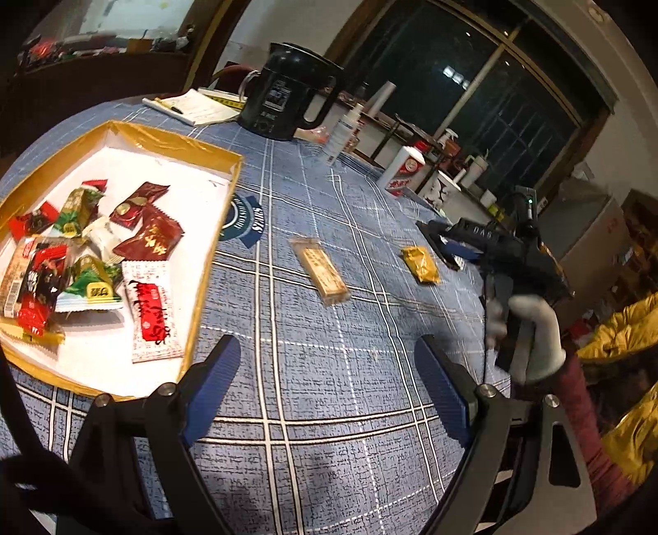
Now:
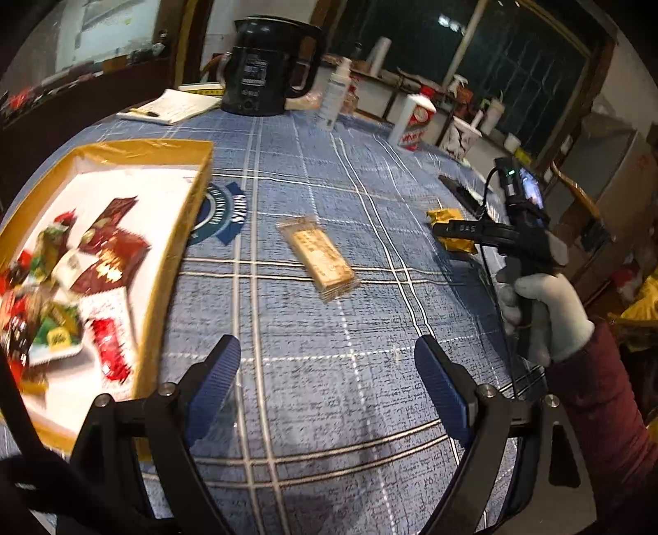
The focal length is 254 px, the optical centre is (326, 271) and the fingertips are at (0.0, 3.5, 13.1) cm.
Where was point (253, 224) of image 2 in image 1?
[269, 236]
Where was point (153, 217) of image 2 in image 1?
[185, 208]
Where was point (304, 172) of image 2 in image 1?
[309, 200]
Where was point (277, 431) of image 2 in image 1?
[288, 399]
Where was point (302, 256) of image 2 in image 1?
[308, 268]
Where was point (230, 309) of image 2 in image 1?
[252, 299]
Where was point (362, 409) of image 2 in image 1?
[351, 391]
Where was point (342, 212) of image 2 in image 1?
[338, 239]
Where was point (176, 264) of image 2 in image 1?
[212, 255]
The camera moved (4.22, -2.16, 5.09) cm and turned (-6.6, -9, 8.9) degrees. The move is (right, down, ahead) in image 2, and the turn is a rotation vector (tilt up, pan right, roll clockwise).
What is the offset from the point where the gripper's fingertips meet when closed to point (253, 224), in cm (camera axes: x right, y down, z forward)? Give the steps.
Same point in image 1: (269, 236)
Lens distortion: small
Corrected for the turn = (269, 236) rotated by (6.6, 9, -8.9) degrees = (302, 213)
Parallax in x = 302 - 253 = 49 px
Pixels from centre = 302 - 326 = -24 px
Depth = (focal length * move right - pixels from centre * move ahead) / parallax = (254 * 4.22 - (-24) * 5.09) / 49 = (1071.88 - (-122.16)) / 49 = 1194.04 / 49 = 24.4 cm
Right of the camera ≈ -7.3 cm
Down from the camera ≈ -4.6 cm
From the fingertips = (right, down, depth) - fingertips = (-7.3, -4.6, 24.4) - (0.0, 3.5, 13.1) = (-7.3, -8.1, 11.3) cm
If I closed now, would that point be between the fingertips? no
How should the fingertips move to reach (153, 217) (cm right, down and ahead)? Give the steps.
Same point in image 1: (185, 208)
Lens distortion: too large to triangulate
Depth by eye ≈ 20.0 cm
Right of the camera ≈ -16.8 cm
Down from the camera ≈ -5.2 cm
From the fingertips = (right, down, depth) - fingertips = (-16.8, -5.2, 20.0) - (0.0, 3.5, 13.1) = (-16.8, -8.7, 6.9) cm
If I closed now, would that point be between the fingertips? no
